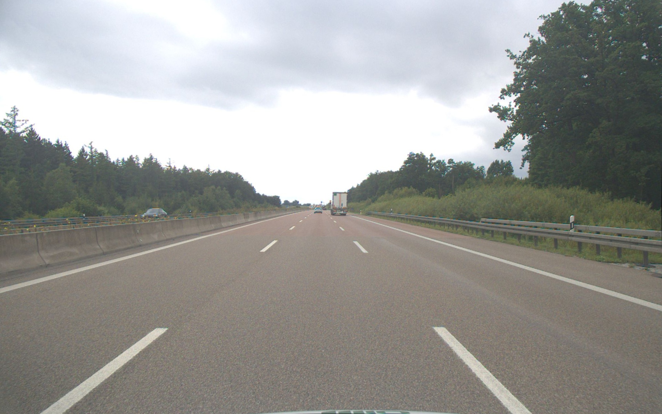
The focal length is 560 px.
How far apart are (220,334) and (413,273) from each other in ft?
23.6

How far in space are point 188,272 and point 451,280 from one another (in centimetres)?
599

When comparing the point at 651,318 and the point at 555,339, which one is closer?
the point at 555,339

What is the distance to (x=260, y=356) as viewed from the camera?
18.8ft

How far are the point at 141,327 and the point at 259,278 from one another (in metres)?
4.88

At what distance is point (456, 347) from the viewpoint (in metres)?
6.14

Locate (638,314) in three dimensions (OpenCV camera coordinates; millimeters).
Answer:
(4458, 1565, 8228)

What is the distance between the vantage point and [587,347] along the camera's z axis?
249 inches

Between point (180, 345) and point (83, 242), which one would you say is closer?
point (180, 345)

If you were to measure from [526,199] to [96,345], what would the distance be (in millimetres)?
34597

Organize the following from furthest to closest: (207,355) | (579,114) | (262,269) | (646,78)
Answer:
1. (579,114)
2. (646,78)
3. (262,269)
4. (207,355)

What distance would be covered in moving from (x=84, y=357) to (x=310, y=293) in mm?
4837

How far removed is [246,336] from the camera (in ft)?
21.7

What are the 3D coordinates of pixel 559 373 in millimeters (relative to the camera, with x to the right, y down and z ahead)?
(2102, 1523, 5249)

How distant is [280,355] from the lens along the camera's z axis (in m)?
5.77

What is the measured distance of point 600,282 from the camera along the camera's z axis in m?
11.8

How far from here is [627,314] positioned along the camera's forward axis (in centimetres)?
826

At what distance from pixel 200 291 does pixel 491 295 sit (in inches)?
206

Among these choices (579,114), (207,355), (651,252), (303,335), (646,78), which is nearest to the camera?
(207,355)

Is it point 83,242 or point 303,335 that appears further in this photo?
point 83,242

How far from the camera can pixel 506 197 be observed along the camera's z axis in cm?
3893

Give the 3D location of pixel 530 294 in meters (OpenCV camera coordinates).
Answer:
(3.51, 1.56, 10.05)

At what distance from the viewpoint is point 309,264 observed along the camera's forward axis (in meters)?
14.8
